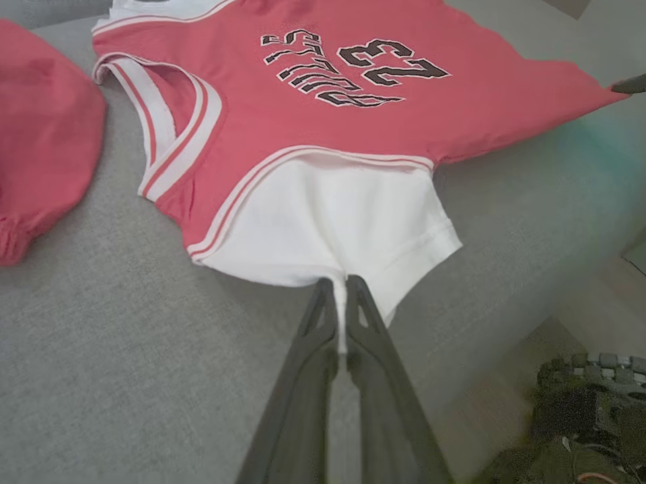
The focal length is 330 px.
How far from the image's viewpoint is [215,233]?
16.6cm

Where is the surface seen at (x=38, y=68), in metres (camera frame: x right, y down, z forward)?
(-0.202, -0.124, 0.239)

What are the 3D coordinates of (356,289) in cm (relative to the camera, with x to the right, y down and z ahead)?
(1.0, 1.4, 9.4)

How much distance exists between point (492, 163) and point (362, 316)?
0.856ft

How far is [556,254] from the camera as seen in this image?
0.875 feet

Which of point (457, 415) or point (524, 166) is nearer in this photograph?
point (524, 166)

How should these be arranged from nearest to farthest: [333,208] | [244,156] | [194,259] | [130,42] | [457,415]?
[333,208] → [194,259] → [244,156] → [130,42] → [457,415]

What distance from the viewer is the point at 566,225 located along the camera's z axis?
28.0 cm

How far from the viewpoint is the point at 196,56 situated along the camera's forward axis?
0.945 feet

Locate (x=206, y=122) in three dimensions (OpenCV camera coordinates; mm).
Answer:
(-80, -83, 235)

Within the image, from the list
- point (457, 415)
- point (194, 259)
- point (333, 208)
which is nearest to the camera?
point (333, 208)

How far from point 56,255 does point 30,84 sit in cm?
12.4

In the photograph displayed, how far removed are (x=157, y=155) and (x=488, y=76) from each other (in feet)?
0.99

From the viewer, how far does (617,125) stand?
367mm

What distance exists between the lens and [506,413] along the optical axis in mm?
505

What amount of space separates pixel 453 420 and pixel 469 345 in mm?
364

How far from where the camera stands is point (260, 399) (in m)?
0.18

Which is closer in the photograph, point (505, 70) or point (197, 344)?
point (197, 344)

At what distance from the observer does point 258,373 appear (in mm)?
182

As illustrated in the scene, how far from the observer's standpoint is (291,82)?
0.930 feet

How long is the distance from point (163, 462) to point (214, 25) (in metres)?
0.36

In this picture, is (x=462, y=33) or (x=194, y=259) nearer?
(x=194, y=259)

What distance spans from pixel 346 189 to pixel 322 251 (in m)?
0.04
